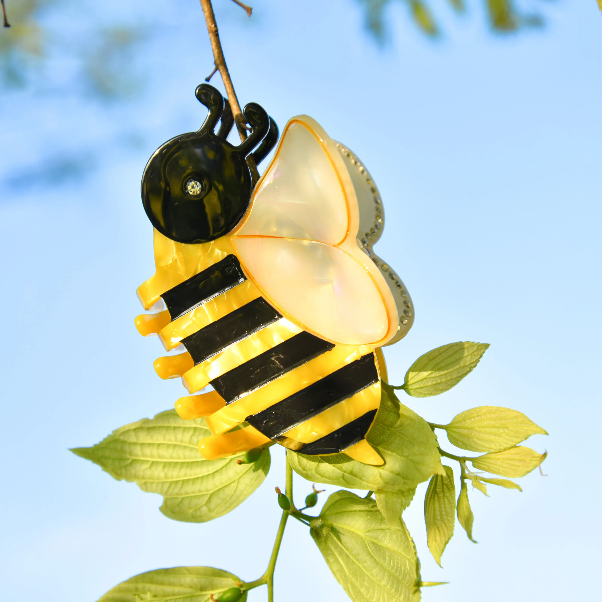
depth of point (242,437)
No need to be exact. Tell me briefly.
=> Approximately 249 mm.
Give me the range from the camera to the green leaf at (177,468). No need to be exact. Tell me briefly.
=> Approximately 270 mm.
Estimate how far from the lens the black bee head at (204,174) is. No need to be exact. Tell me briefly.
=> 237 mm, roughly.
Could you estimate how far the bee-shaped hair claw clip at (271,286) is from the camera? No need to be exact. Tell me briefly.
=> 239 mm, roughly.
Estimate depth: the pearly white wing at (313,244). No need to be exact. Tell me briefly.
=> Around 237 mm.
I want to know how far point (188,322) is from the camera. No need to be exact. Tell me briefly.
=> Somewhere near 244 mm.
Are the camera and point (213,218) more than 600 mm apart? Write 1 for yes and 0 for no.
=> 0
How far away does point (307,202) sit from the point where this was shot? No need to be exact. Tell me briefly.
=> Depth: 237 mm.
